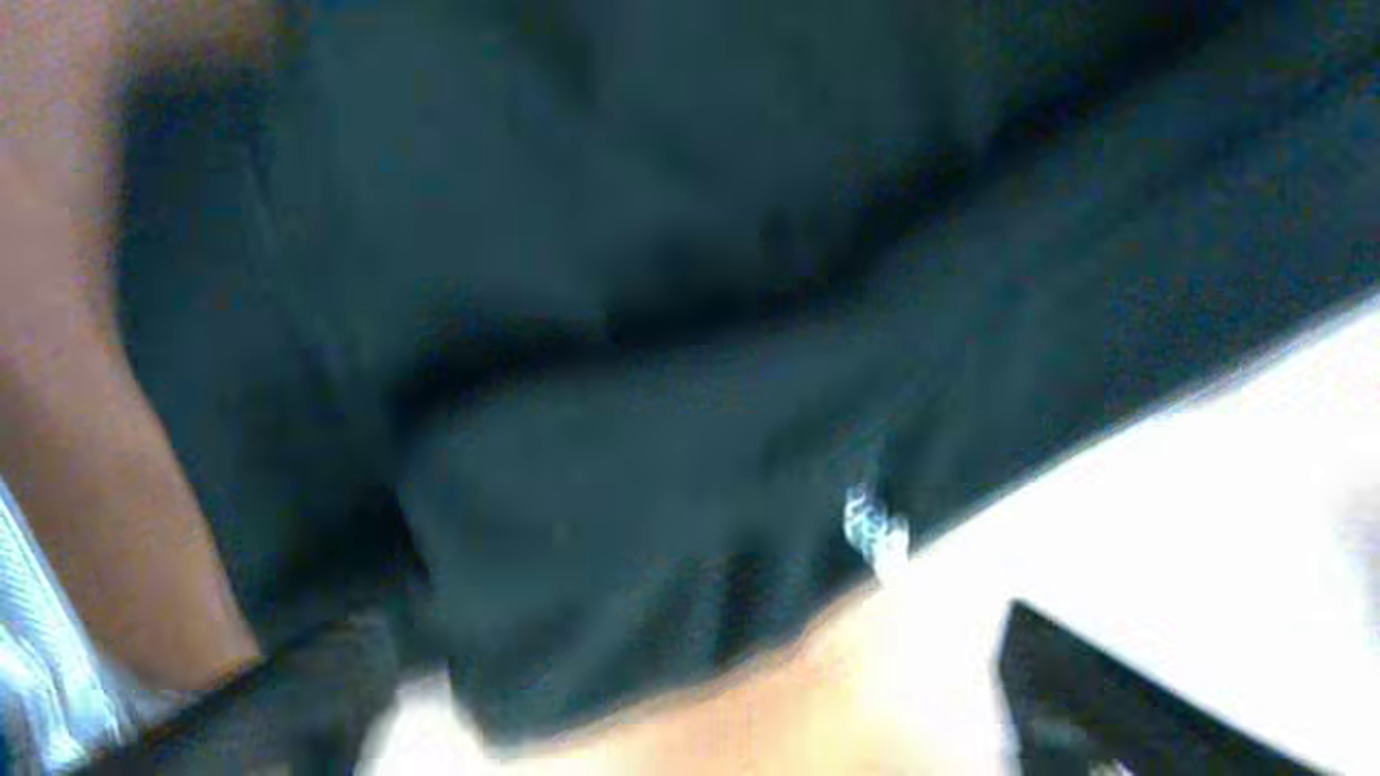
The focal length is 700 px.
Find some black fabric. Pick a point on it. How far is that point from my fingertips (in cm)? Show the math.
Where the fingertips would meet: pixel (685, 636), depth ≈ 9.5 cm
Black fabric: pixel (606, 272), depth ≈ 22.2 cm
Forward = object depth - fingertip depth = 22.2 - 9.5 = 12.7 cm
Right of the fingertips ≈ -2.6 cm
Down from the fingertips ≈ -7.0 cm
Straight-line distance = √(forward² + right² + down²) = √(12.7² + (-2.6)² + (-7.0)²) = 14.7 cm
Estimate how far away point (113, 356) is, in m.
0.199
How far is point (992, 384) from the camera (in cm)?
25.3
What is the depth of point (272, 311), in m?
0.206
